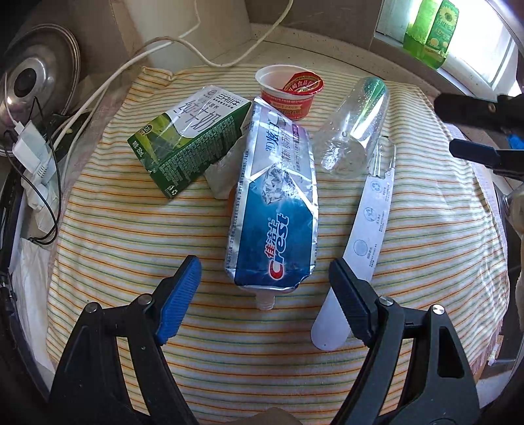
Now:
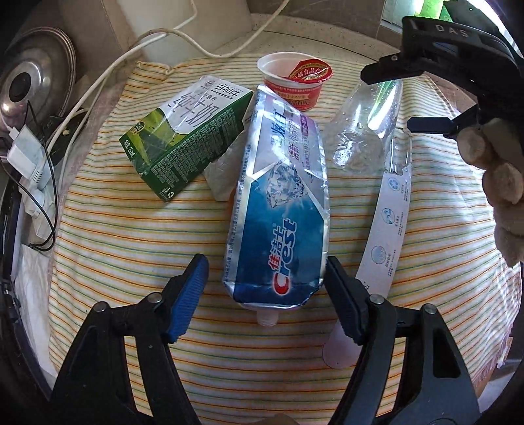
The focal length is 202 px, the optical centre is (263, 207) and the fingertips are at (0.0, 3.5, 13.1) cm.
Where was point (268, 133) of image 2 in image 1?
[263, 140]
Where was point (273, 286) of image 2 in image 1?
[269, 272]
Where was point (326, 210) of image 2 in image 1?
[314, 206]
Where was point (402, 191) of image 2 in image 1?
[383, 193]
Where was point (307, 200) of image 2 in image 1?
[298, 198]
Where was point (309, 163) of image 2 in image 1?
[299, 166]
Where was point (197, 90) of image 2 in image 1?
[200, 98]
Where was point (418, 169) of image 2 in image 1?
[401, 174]
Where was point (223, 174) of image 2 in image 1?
[223, 175]
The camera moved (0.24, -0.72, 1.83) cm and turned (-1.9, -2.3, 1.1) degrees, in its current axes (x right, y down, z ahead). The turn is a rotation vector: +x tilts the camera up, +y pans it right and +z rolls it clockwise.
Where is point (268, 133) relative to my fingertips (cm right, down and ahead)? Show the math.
In image 1: (263, 140)
Lens distortion: small
Without the rotation = (263, 140) rotated by (1.9, 2.3, -1.1) degrees = (270, 132)
Shift in x = 270 - 268 = 2 px, too small to triangulate
Depth by eye ≈ 12.4 cm
Right of the camera ≈ 0.3 cm
Down from the camera ≈ -4.8 cm
From the fingertips = (right, down, depth) - fingertips = (0.3, -4.8, 12.4) - (0.0, 3.5, 13.1) = (0.3, -8.3, -0.7) cm
Between the fingers? no
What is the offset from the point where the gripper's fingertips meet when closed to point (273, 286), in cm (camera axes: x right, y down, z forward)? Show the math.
In image 1: (269, 272)
Lens distortion: too large to triangulate
Depth by eye ≈ 9.7 cm
Right of the camera ≈ 0.5 cm
Down from the camera ≈ 4.0 cm
From the fingertips = (right, down, depth) - fingertips = (0.5, 4.0, 9.7) - (0.0, 3.5, 13.1) = (0.5, 0.5, -3.4) cm
Between the fingers? maybe
